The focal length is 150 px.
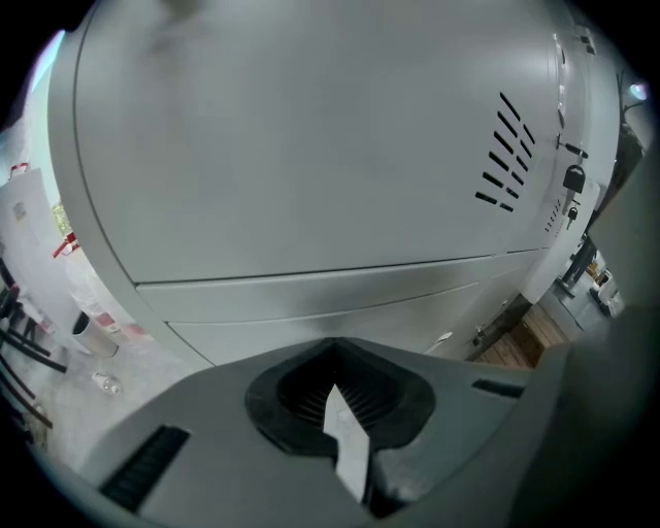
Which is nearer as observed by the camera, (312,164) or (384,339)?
(312,164)

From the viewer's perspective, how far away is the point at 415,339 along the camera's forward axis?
0.171 meters

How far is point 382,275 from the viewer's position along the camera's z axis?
7.8 cm

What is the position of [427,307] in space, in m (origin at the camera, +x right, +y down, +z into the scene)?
(0.082, 0.038, 0.118)

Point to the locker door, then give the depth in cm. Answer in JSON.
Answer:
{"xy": [308, 155], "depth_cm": 3.8}

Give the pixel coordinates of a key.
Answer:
[572,182]

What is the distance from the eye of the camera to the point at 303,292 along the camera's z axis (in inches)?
2.88

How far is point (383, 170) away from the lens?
0.149 ft

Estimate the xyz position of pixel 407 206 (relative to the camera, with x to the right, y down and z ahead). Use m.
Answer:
(0.030, -0.022, 0.056)

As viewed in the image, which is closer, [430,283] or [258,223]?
[258,223]

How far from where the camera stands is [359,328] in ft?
0.361

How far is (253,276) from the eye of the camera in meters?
0.061

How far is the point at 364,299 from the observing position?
0.288ft

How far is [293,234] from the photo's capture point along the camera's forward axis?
5.3 cm

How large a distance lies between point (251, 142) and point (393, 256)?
0.070 meters

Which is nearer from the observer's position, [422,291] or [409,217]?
[409,217]

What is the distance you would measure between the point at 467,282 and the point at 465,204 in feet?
0.288

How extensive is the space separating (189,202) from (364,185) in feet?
0.184

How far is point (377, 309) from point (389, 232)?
5.8cm
